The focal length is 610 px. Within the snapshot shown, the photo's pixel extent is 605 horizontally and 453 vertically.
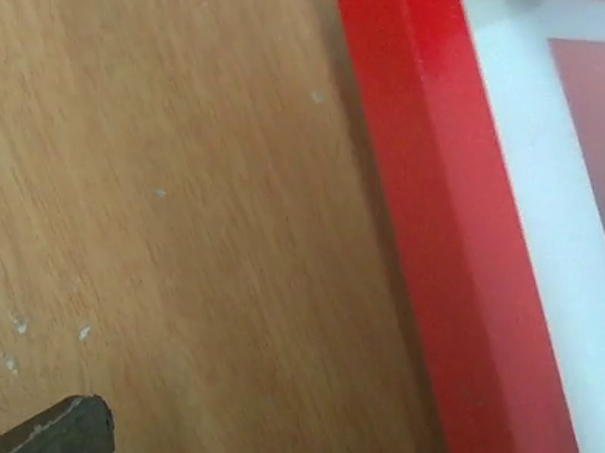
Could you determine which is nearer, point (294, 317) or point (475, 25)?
point (475, 25)

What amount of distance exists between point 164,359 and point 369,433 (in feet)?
0.21

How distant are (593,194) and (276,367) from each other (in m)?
0.10

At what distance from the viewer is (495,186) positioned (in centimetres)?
13.3

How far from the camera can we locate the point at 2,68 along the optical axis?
15.4cm

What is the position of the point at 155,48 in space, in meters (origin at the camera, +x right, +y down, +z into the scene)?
(-0.041, -0.050, 0.173)

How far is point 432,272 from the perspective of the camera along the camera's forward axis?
0.13 m

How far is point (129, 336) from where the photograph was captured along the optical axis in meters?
0.15

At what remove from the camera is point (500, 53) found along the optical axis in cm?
15.3

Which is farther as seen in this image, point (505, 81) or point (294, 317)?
point (294, 317)

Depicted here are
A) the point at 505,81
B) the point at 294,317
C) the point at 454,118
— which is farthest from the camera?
the point at 294,317

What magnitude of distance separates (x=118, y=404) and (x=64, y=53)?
3.54 inches

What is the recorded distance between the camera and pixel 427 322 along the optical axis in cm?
13.6

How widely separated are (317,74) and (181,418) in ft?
0.36

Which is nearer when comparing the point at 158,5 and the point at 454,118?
the point at 454,118

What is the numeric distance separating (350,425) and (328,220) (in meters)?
0.06

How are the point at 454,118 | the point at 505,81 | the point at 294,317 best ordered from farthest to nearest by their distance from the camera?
the point at 294,317, the point at 505,81, the point at 454,118

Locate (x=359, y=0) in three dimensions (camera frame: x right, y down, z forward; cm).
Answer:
(1.3, -5.1, 13.6)

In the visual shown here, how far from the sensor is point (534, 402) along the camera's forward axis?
0.13 metres

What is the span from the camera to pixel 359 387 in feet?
0.60

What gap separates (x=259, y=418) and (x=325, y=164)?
0.08 metres

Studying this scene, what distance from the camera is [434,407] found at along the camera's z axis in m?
0.19

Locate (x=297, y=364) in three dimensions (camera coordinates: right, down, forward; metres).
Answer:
(-0.001, 0.039, 0.174)
